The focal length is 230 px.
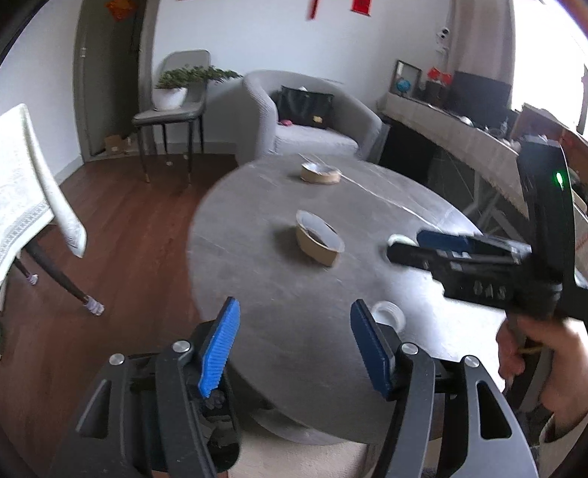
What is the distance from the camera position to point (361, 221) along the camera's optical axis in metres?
0.29

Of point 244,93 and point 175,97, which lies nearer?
point 244,93

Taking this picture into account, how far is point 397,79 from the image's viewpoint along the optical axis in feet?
4.26

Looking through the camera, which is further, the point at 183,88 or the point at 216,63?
the point at 216,63

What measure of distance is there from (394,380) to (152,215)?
1213 millimetres

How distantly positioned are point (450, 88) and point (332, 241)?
1915 mm

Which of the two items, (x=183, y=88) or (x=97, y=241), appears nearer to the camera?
(x=97, y=241)

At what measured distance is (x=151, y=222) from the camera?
3.154 ft

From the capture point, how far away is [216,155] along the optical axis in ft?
5.27

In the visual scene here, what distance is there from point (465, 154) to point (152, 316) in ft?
4.67

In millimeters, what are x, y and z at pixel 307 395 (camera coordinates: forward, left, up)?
(127, -9, -103)

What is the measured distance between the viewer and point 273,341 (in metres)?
0.15

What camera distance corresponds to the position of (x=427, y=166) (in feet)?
5.04

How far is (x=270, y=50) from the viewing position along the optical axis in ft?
3.79

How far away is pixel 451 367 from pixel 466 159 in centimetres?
109.7

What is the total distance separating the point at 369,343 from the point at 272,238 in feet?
0.54

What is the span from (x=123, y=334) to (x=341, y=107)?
1521 millimetres

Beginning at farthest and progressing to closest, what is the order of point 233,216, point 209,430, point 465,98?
point 465,98 → point 209,430 → point 233,216

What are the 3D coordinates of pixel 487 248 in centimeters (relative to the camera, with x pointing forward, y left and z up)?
(15.0, -17.2, -0.7)

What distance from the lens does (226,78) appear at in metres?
1.10

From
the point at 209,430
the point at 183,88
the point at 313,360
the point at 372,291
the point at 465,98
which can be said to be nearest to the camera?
the point at 313,360

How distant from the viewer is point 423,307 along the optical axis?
196mm

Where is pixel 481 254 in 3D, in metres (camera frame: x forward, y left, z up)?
(0.156, -0.168, -0.013)
